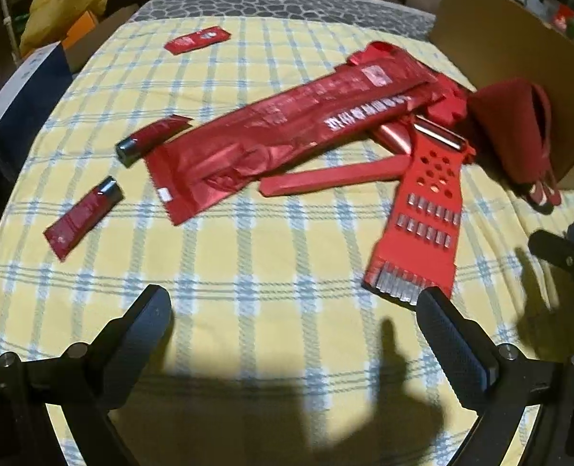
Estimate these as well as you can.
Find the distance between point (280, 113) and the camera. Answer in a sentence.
From the look of it, point (280, 113) is 18.8cm from the camera.
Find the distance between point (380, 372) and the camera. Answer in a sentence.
From the look of it, point (380, 372) is 12.4cm from the camera.
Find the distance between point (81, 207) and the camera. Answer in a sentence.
From the look of it, point (81, 207) is 13.9cm from the camera.
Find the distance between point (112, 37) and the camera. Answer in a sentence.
From the look of it, point (112, 37) is 27.3cm from the camera.
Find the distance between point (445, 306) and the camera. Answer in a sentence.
From the look of it, point (445, 306) is 8.9cm from the camera.
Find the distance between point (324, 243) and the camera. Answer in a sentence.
From the look of it, point (324, 243) is 15.8cm from the camera.
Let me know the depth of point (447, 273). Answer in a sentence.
From the look of it, point (447, 273) is 14.5cm from the camera.
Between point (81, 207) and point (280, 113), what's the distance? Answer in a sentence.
As the crow flies, point (81, 207) to point (280, 113) is 14.1cm.
